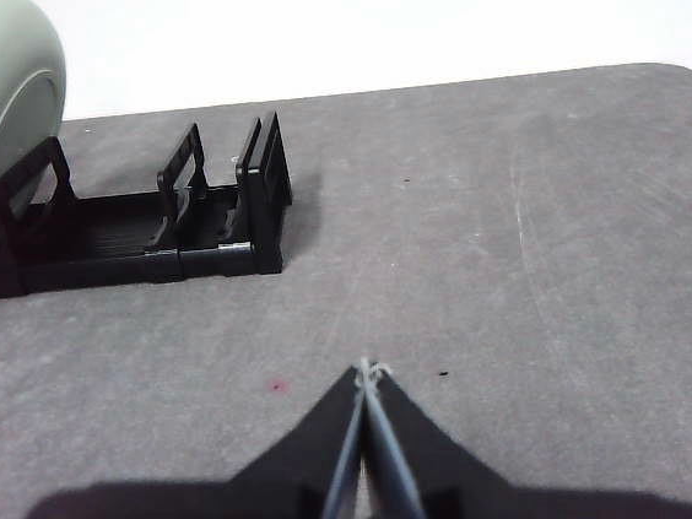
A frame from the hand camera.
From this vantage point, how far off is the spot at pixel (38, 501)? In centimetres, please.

25.0 centimeters.

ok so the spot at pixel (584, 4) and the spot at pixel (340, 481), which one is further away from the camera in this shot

The spot at pixel (584, 4).

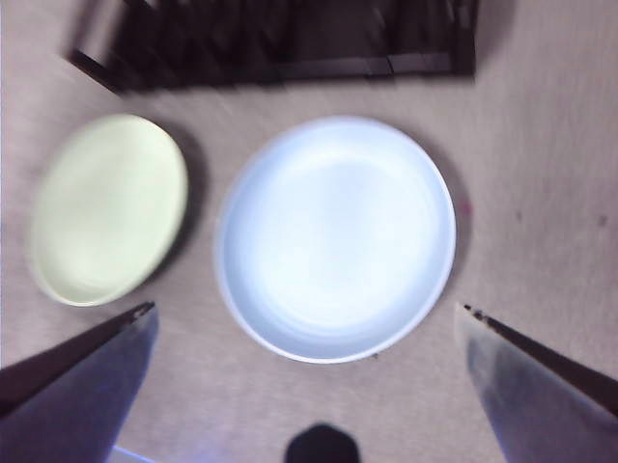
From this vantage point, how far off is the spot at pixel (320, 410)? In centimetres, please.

33.9 centimeters.

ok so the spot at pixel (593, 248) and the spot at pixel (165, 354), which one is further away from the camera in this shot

The spot at pixel (165, 354).

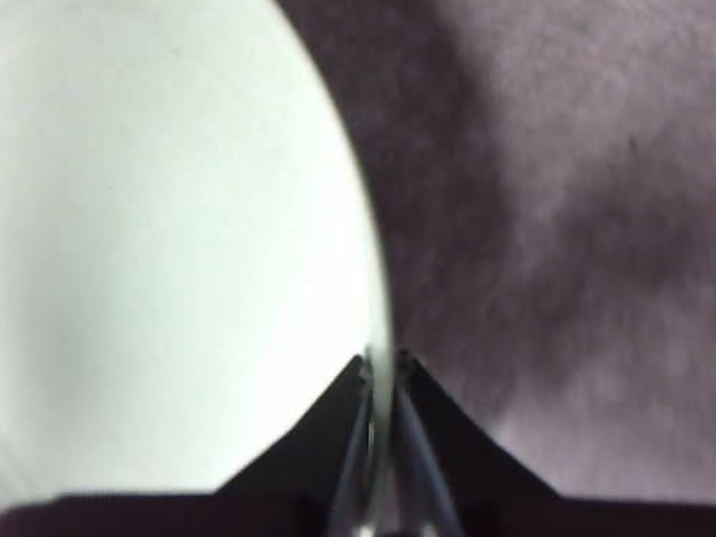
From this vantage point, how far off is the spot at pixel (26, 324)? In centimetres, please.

18.9 centimeters.

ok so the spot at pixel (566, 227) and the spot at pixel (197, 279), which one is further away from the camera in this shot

The spot at pixel (197, 279).

